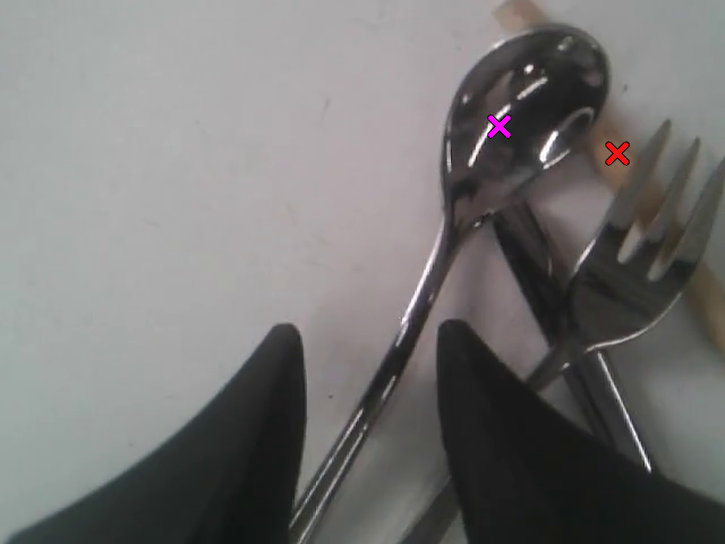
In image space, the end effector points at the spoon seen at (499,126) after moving up.
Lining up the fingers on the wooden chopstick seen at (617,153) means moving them 2.5 inches right and 1.8 inches up.
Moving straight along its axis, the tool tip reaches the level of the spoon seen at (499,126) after 1.2 inches.
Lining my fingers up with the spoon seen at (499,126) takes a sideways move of 1.3 inches right.
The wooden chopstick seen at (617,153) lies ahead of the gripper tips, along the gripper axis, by 1.3 inches.
